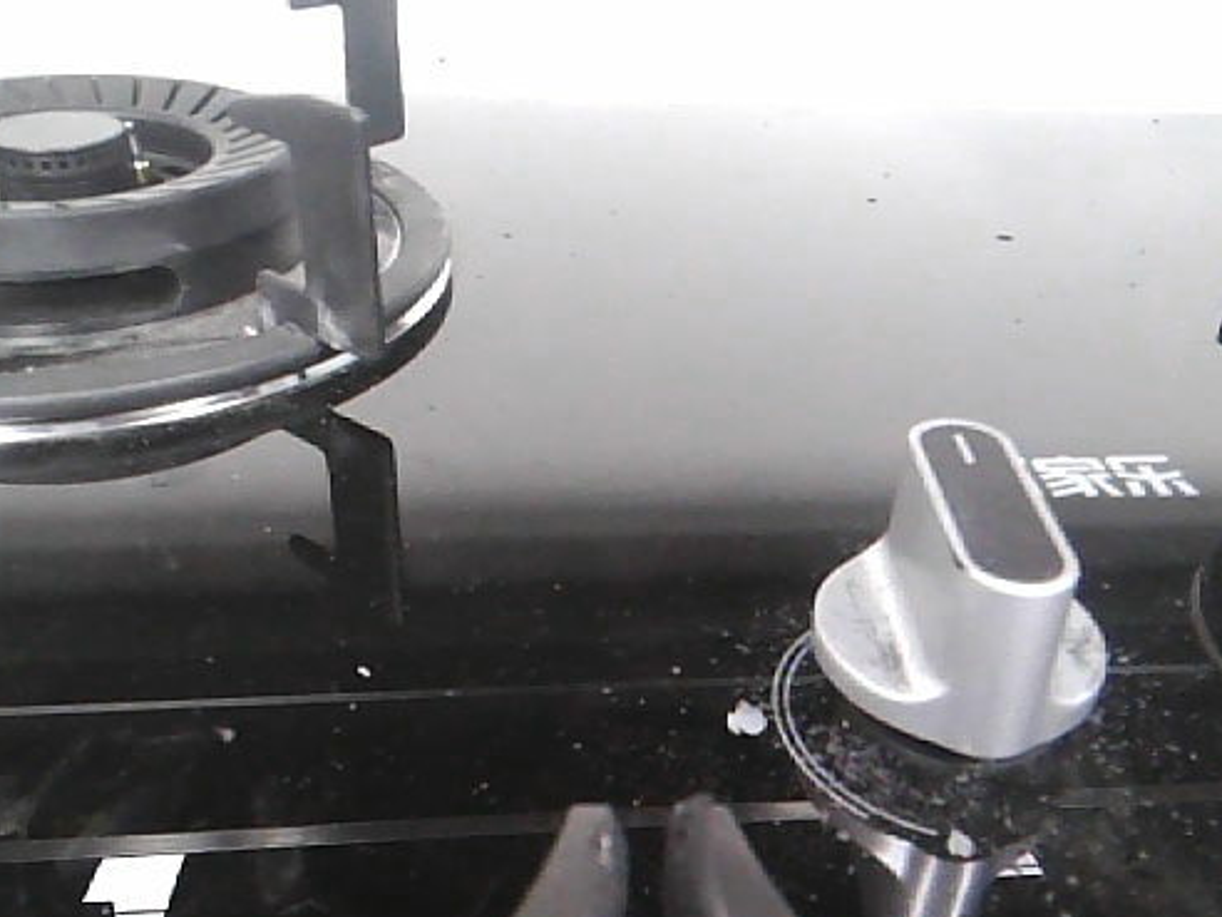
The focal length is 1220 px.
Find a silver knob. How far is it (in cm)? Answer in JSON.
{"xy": [954, 632], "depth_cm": 16.4}
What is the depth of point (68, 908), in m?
0.160
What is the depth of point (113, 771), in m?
0.181
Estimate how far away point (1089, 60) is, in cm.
58.7
